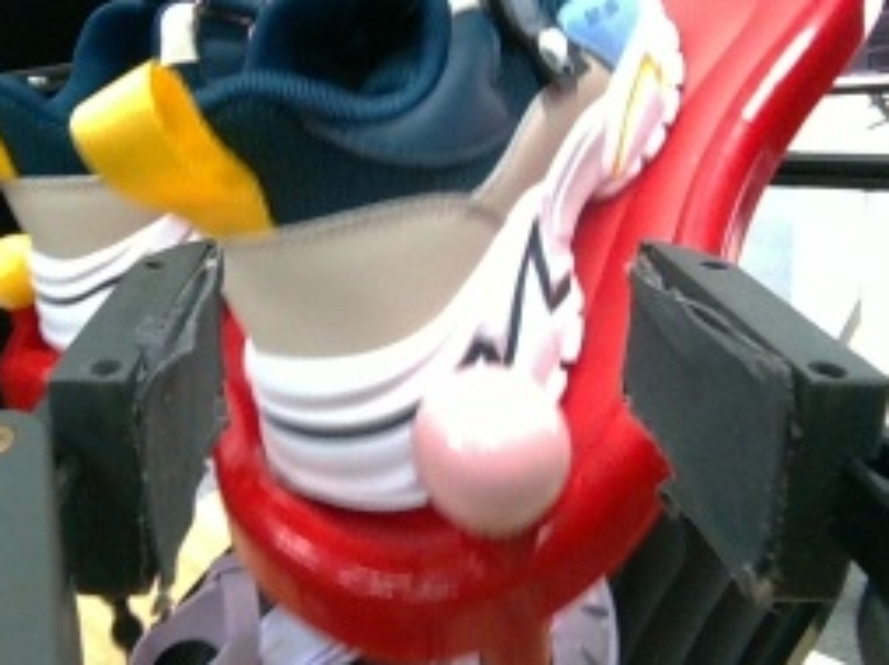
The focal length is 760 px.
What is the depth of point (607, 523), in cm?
15.5
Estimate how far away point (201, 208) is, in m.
0.161
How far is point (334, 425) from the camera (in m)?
0.165
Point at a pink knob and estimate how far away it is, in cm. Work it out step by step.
Position in the image: (491, 449)
Edges: (491, 369), (491, 537)
Span in the image = 537 - 369 = 168 px
Real span ~ 3.1 cm
Depth = focal length * real span / span in the image = 760 * 3.1 / 168 = 14.0 cm
